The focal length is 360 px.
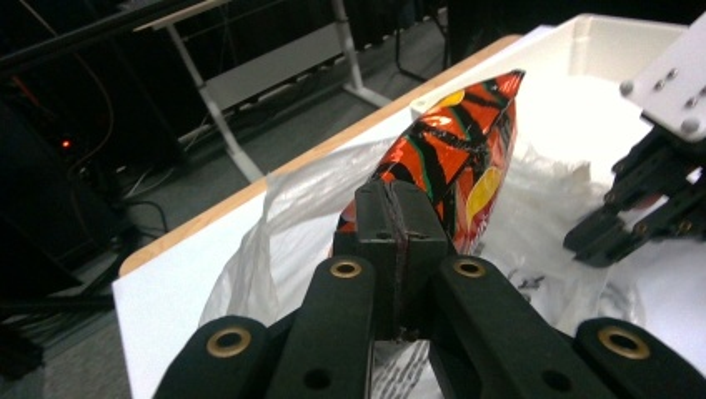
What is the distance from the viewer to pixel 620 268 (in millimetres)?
298

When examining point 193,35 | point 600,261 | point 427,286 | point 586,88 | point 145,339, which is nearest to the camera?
point 427,286

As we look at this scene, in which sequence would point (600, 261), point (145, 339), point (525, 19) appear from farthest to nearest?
point (525, 19)
point (145, 339)
point (600, 261)

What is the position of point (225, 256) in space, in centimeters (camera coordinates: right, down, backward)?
(-14.5, 6.4, -41.1)

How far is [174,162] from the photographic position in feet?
5.409

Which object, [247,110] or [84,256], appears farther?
[247,110]

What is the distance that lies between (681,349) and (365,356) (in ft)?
1.010

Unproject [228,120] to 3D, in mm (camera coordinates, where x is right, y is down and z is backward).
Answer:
(-731, -471, -2129)

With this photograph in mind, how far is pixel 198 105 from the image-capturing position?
1.948 metres

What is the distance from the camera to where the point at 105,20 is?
2.843 feet

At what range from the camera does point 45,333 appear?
1.179m

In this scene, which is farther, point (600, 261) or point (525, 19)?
point (525, 19)

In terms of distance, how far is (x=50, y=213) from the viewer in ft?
3.881

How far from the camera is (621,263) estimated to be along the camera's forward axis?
0.987 feet

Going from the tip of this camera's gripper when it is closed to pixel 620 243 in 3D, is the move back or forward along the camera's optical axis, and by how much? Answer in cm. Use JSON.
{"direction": "forward", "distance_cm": 12.9}

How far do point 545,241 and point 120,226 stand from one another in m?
1.552

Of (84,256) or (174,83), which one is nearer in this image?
(84,256)

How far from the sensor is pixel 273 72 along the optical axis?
1.731 metres

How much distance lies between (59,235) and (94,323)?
32.1 cm

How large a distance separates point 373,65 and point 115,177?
1.572 metres

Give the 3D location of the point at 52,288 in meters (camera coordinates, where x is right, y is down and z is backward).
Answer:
(-1.007, 0.296, -1.202)

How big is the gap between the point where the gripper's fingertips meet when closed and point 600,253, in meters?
0.215

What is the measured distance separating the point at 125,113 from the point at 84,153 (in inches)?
11.34

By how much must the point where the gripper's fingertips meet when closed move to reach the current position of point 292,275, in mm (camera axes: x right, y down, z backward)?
(-69, 66, -241)

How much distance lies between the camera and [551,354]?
0.167 ft

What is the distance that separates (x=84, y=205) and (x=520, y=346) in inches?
61.72

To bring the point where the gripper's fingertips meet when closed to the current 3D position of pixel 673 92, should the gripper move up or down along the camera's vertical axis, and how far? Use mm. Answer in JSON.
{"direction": "up", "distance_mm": 66}
